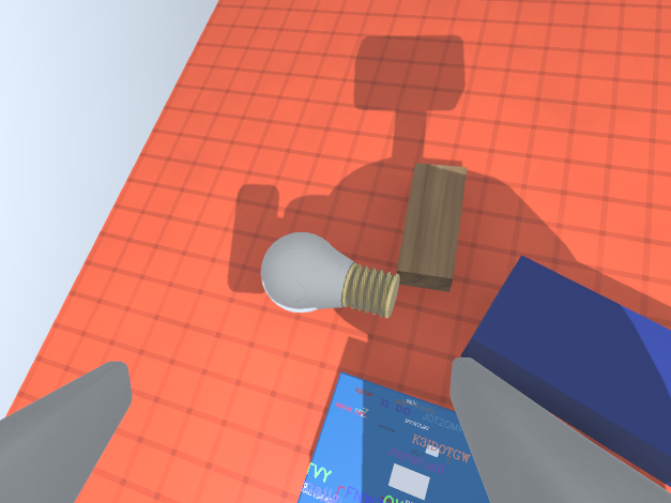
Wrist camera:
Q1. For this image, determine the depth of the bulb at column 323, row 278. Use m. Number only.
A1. 0.224

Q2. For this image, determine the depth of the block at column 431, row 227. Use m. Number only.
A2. 0.240

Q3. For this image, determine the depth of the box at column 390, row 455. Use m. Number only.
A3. 0.190

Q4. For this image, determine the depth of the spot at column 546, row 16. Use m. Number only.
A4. 0.315

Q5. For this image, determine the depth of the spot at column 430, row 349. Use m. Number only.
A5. 0.239

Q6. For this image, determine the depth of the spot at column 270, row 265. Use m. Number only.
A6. 0.228

